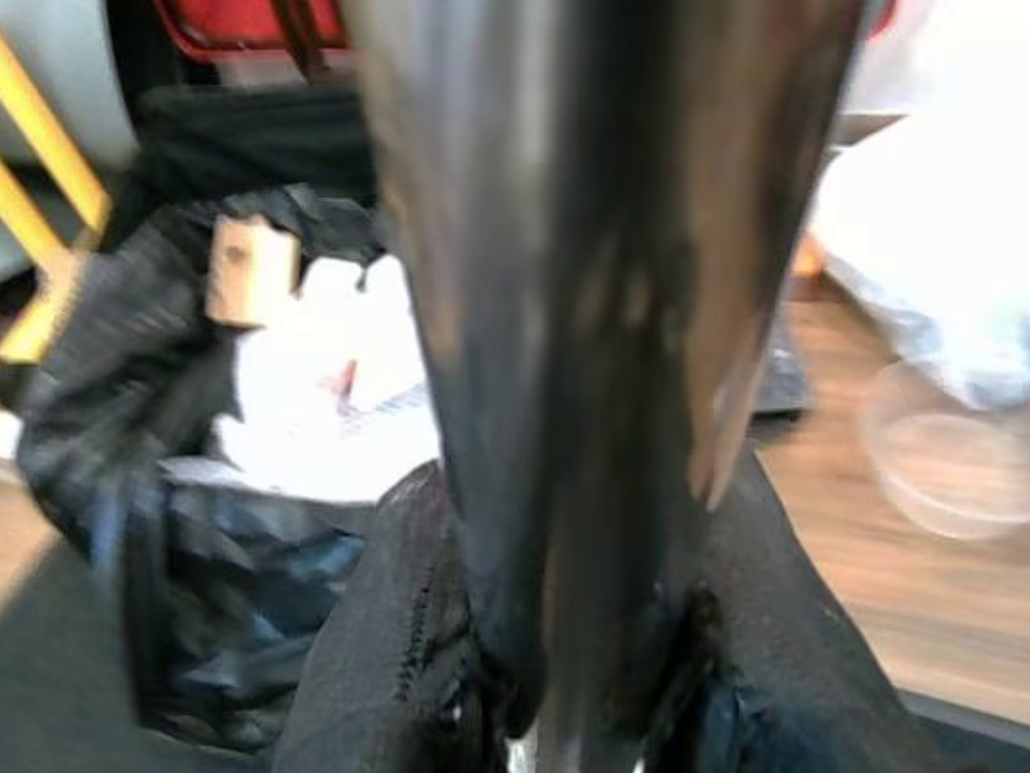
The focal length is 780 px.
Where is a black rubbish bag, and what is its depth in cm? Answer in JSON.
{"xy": [223, 578], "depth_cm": 56.5}
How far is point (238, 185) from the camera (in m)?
0.757
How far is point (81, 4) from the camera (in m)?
0.849
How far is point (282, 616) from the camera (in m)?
0.556
